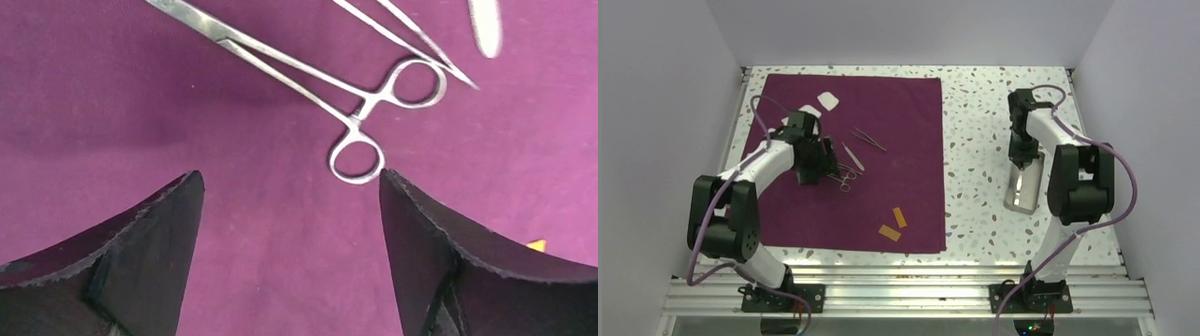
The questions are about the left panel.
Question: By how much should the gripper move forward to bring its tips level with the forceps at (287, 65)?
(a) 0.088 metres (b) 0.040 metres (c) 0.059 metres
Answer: b

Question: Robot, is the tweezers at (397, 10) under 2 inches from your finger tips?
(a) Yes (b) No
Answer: b

